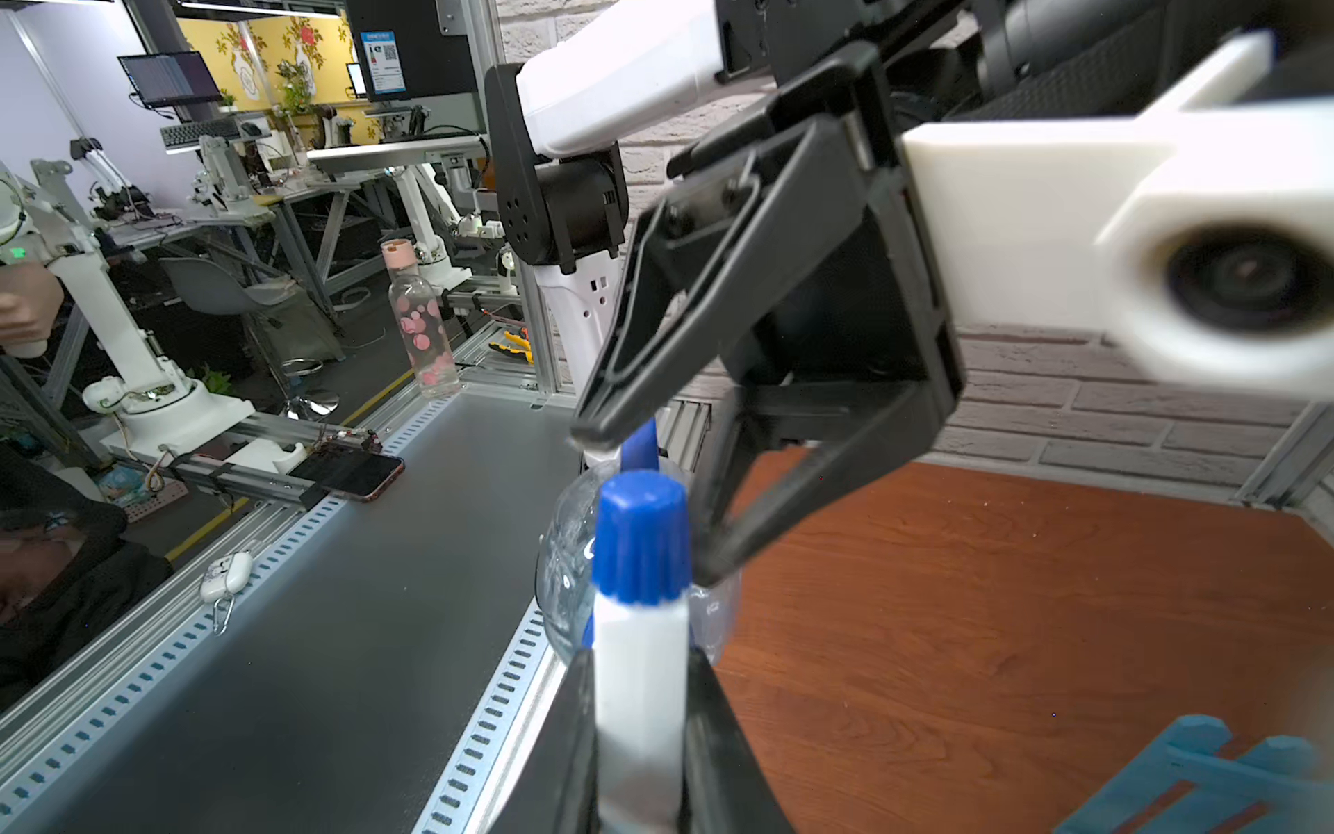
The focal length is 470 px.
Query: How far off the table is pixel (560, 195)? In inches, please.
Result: approximately 15.2in
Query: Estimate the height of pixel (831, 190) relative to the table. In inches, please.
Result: approximately 17.2in
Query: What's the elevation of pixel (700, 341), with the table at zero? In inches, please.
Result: approximately 16.2in
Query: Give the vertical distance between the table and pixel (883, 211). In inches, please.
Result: approximately 17.0in
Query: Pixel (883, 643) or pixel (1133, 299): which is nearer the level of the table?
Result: pixel (883, 643)
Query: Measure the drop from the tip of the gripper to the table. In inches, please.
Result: approximately 14.4in
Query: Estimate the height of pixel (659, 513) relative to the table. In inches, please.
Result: approximately 16.2in
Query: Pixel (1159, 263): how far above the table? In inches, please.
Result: approximately 16.8in
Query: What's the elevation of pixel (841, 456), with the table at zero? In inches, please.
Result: approximately 14.9in
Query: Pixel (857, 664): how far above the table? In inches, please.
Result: approximately 0.0in
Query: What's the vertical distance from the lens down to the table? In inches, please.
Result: approximately 18.1in
